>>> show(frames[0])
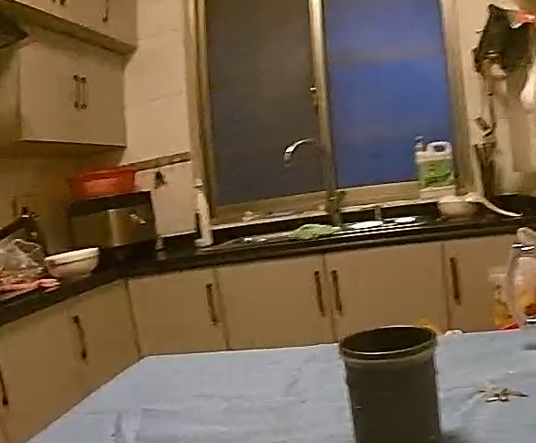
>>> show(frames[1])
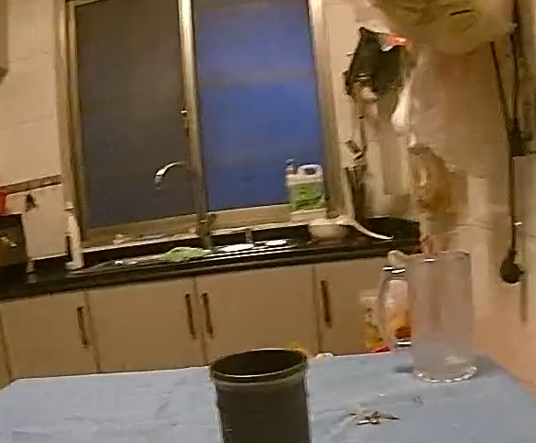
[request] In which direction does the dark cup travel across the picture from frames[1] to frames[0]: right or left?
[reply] right
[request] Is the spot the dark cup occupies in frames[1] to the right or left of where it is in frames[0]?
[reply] left
